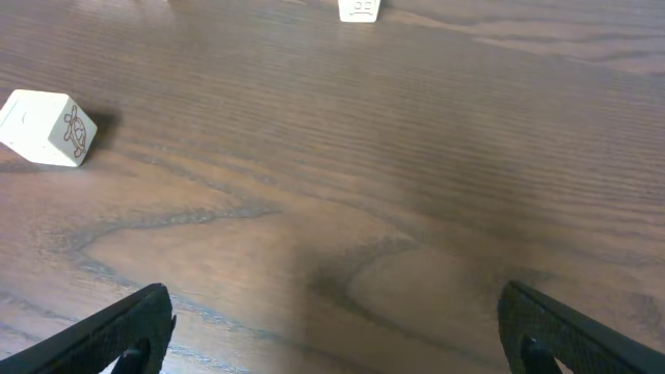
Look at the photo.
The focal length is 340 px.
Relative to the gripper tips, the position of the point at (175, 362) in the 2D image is lower.
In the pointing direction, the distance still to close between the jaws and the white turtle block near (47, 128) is 10cm.
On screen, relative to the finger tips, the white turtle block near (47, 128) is higher.
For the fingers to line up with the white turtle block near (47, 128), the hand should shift 15cm to the left.
